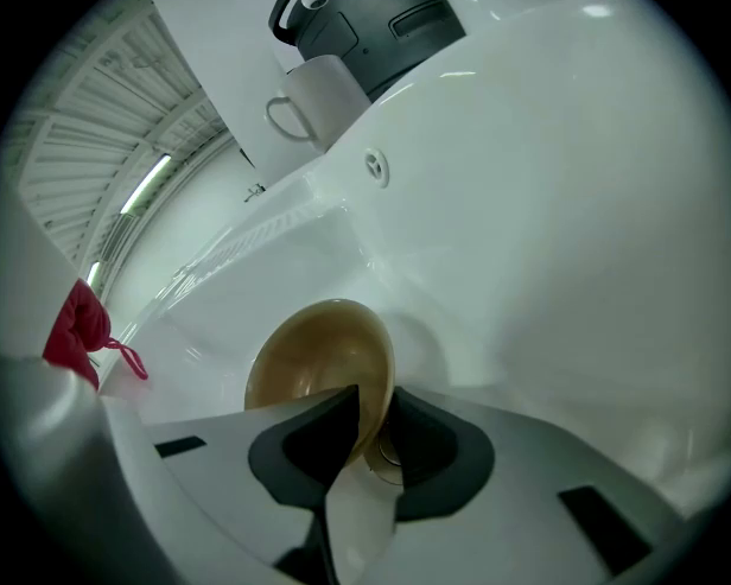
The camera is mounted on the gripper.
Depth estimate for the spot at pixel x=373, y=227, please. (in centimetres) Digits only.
15

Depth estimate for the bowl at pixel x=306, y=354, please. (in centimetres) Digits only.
13

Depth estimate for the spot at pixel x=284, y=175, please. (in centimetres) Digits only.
50

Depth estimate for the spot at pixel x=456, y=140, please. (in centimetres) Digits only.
5

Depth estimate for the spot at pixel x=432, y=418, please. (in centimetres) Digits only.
6

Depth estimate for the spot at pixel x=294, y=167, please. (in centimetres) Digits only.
50

